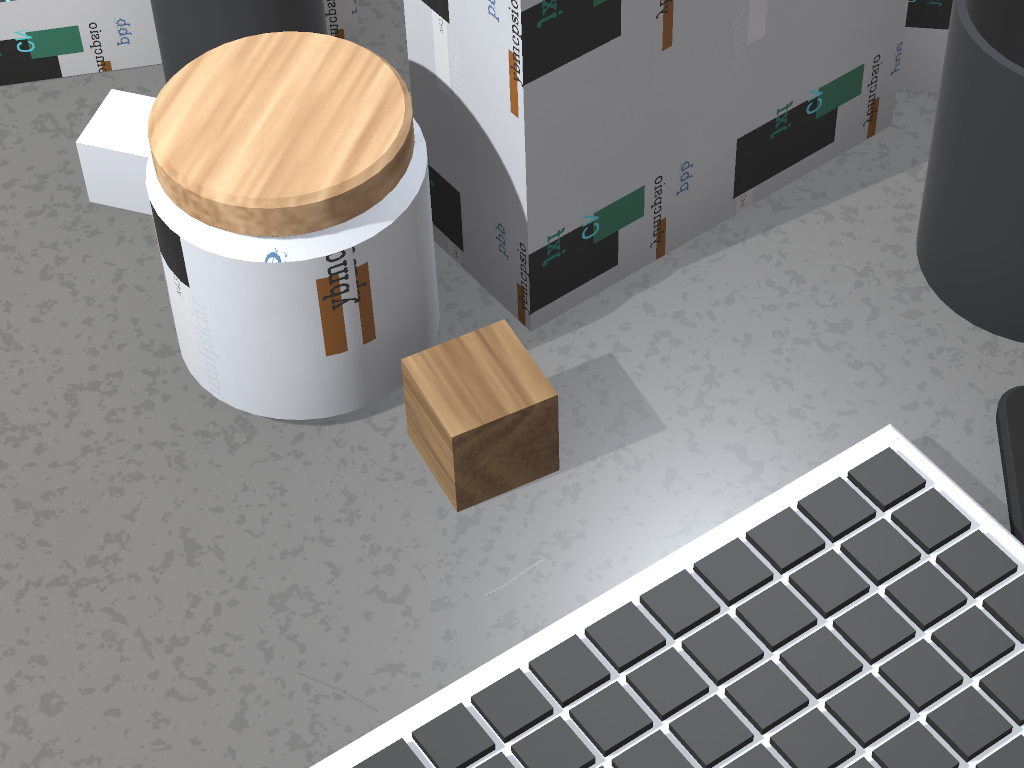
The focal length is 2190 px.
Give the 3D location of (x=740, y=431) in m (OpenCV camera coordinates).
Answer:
(0.070, 0.015, 0.671)

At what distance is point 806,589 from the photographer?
2.001 feet

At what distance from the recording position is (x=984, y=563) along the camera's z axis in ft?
2.015

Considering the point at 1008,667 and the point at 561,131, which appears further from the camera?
the point at 561,131

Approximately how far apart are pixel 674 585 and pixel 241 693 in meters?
0.125

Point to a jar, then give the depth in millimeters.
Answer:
(293, 223), 614 millimeters

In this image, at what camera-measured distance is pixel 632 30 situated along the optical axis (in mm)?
640

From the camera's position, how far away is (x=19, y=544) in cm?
65.0

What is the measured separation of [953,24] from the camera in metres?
0.647

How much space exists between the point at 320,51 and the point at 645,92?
0.323 ft

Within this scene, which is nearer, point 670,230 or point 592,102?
point 592,102

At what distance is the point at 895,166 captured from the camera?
74.9 centimetres

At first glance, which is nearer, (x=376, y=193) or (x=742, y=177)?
(x=376, y=193)

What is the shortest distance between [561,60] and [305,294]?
0.100 m

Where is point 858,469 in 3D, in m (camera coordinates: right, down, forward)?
(0.101, 0.025, 0.638)

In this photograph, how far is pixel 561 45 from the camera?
2.047 ft

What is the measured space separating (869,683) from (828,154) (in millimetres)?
225

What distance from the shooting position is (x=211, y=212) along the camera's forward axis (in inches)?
24.27
